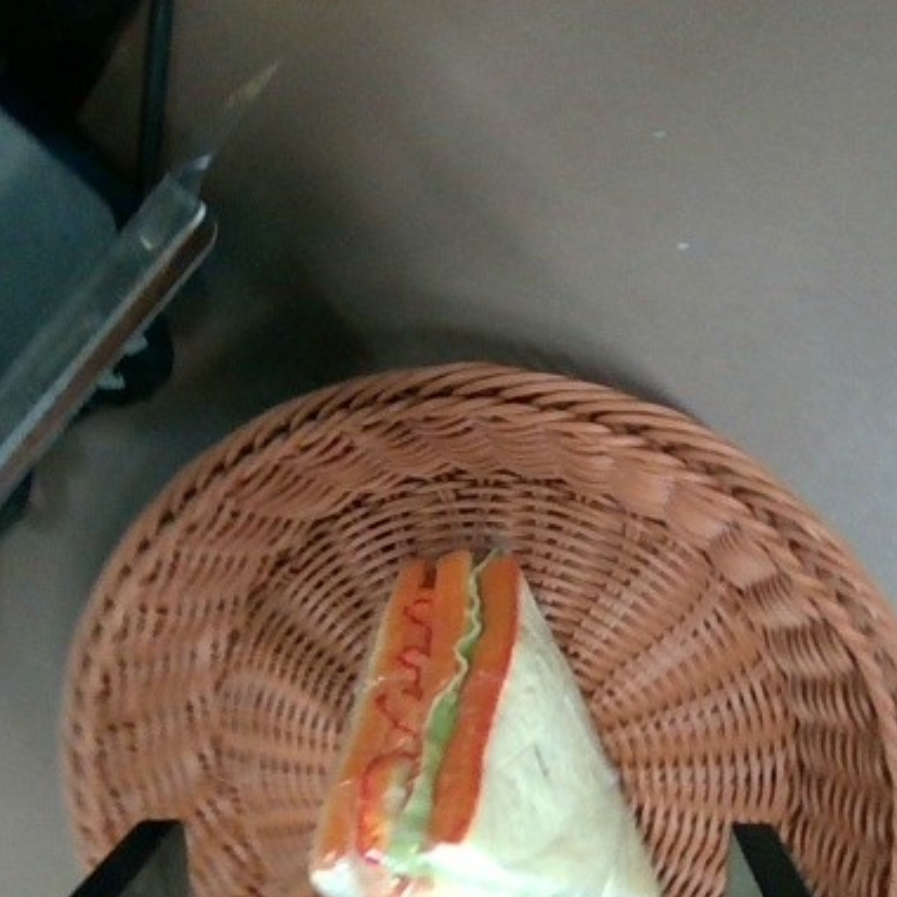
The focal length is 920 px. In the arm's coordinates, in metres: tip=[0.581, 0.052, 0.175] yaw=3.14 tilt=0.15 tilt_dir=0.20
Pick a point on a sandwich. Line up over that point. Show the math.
Sandwich: at (461, 768)
Where the gripper would land: (547, 639)
Gap right in the image ≈ -0.014 m
Gap up in the image ≈ -0.016 m
Image right, in the arm's axes = (cos(yaw), sin(yaw)) = (cos(3.14), sin(3.14)) = (-1.000, 0.002)
Image up, in the arm's axes = (-sin(yaw), cos(yaw)) = (-0.002, -1.000)
Move = gap right × image right + gap up × image up = -0.014 × (-1.000, 0.002) + (-0.016) × (-0.002, -1.000) = (0.014, 0.016) m
New position = tip + move = (0.581, 0.052) + (0.014, 0.016) = (0.595, 0.068) m
Length of the move = √(0.014² + 0.016²) = 0.021 m
Lined up already (within 0.02 m)? 0.021 ≥ 0.02, so no
